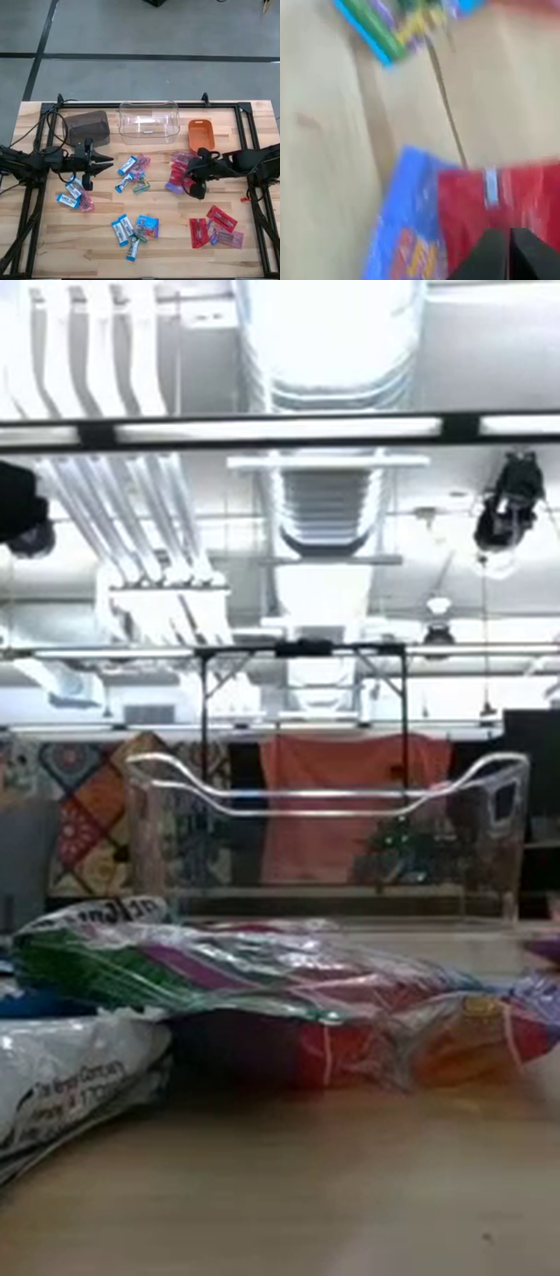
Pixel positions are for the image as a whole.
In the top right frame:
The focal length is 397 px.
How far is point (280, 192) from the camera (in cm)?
20.2
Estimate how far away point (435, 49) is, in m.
0.230
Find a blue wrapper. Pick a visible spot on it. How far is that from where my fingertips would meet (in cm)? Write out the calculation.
Where the fingertips would meet: at (516, 250), depth ≈ 10.9 cm
Blue wrapper: at (399, 239), depth ≈ 18.3 cm
Ahead = object depth - fingertip depth = 18.3 - 10.9 = 7.4 cm
Right of the fingertips ≈ -4.7 cm
Down from the fingertips ≈ 0.7 cm
Distance = √(ahead² + right² + down²) = √(7.4² + (-4.7)² + 0.7²) = 8.8 cm
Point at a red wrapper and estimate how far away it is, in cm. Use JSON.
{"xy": [497, 213], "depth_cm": 18.0}
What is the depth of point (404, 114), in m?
0.215
